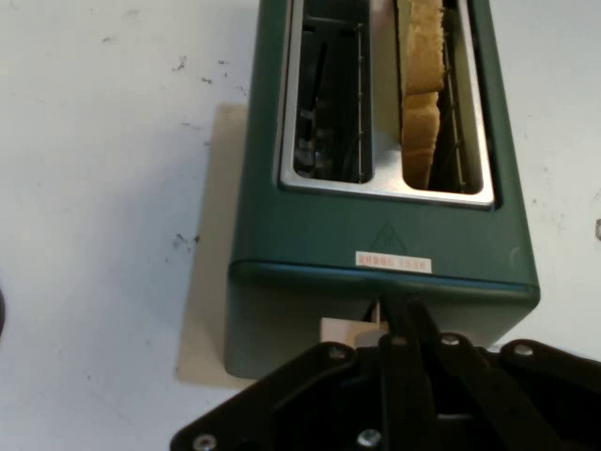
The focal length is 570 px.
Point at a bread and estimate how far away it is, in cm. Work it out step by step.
Pixel: (420, 16)
Opposite edges: (402, 94), (436, 93)
Size in pixels = √((436 − 402)² + (94 − 93)²) = 34 px
True size ≈ 1.4 cm
Depth = focal length × true size / size in pixels = 570 × 1.4 / 34 = 23.5 cm
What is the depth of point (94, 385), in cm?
33.6
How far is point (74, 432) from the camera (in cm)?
32.4
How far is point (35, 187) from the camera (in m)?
0.394
